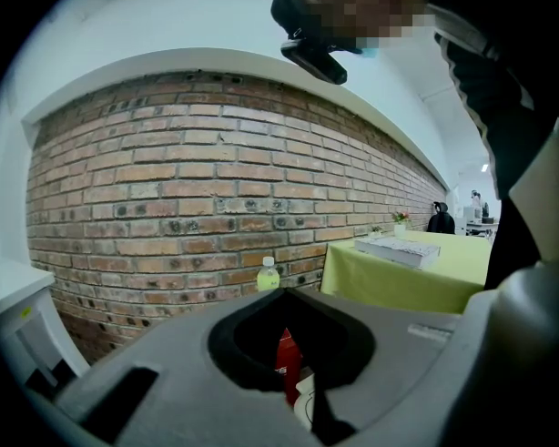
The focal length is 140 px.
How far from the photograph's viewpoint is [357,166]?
0.622 m

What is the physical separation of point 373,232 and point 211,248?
66.3 centimetres

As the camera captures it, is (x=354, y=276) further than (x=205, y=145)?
Yes

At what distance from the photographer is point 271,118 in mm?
451

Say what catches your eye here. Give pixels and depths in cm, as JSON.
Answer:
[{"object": "brick wall", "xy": [213, 220], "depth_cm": 40.2}]

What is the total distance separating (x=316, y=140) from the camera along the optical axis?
525 mm

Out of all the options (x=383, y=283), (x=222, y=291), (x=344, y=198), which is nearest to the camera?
(x=383, y=283)

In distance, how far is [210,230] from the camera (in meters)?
0.401

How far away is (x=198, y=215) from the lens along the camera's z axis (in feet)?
1.265

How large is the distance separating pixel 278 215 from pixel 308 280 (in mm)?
300

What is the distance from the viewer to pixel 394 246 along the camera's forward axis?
0.322 metres

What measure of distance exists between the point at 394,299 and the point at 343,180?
1.677 ft

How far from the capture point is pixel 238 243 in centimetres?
43.3

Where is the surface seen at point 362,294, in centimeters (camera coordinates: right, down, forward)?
(27.5, 23.6, 38.5)

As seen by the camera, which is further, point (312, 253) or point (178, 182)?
point (312, 253)

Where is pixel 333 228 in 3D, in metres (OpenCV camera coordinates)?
(0.236, 0.020, 0.575)

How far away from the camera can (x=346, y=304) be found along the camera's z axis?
2.61 inches

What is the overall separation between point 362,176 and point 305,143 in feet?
1.204
